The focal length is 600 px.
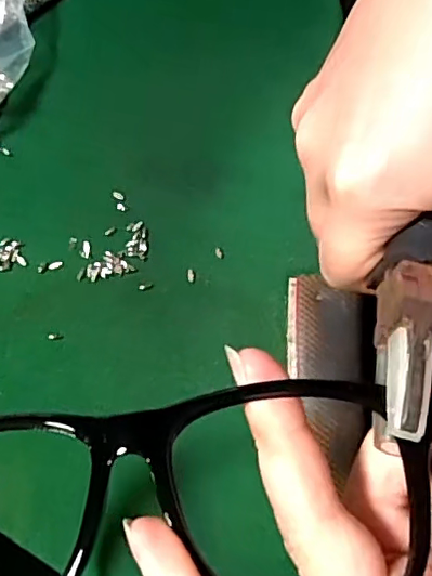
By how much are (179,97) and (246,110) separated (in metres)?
0.039

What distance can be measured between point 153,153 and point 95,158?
0.031 meters

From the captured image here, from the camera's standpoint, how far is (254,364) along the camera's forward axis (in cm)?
15.9

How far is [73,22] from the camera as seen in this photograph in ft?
1.104

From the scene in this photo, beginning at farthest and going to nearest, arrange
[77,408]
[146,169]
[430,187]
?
1. [146,169]
2. [77,408]
3. [430,187]

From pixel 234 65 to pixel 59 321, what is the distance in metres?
0.174

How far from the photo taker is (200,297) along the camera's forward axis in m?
0.304

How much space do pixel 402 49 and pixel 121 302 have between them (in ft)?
0.609

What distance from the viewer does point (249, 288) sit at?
307 millimetres

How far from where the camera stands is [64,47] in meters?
0.334

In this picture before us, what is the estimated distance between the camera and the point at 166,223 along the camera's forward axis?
12.26 inches

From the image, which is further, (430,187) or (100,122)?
(100,122)

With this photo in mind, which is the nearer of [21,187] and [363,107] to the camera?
[363,107]

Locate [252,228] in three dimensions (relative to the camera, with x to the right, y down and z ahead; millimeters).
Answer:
(18, -31, 313)

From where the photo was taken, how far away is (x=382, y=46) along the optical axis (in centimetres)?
15.8

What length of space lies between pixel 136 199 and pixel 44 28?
0.401 ft

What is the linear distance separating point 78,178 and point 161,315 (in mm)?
87

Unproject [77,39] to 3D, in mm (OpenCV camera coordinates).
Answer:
(-81, -146, 336)

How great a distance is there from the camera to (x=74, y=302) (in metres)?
0.297

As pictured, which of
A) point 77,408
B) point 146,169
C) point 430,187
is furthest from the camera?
point 146,169

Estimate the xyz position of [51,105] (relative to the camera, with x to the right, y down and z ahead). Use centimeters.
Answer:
(-9.2, -10.2, 32.3)

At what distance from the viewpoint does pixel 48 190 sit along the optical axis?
1.022ft

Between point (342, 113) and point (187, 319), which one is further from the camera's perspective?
point (187, 319)
